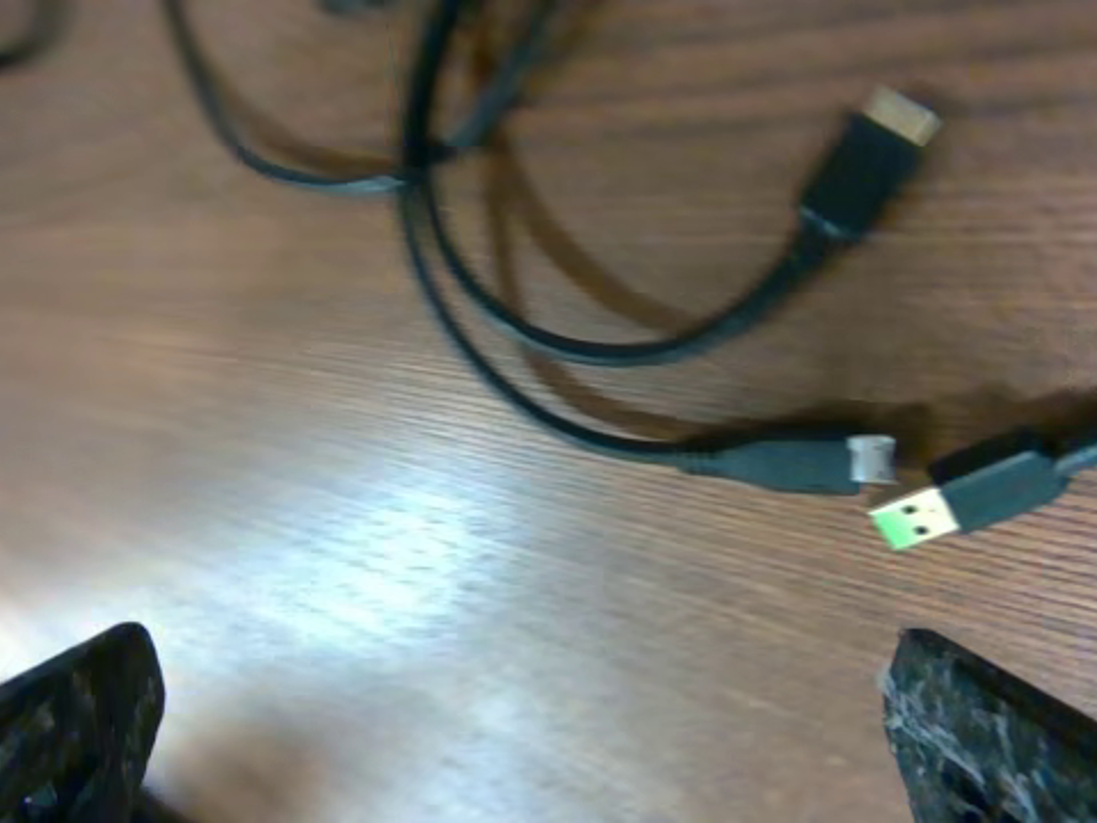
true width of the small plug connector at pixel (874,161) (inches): 0.6
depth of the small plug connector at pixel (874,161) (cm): 14.3
